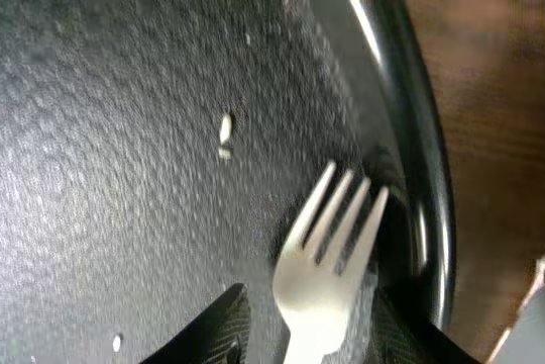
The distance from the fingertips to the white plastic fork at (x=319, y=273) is 1.0 centimeters.
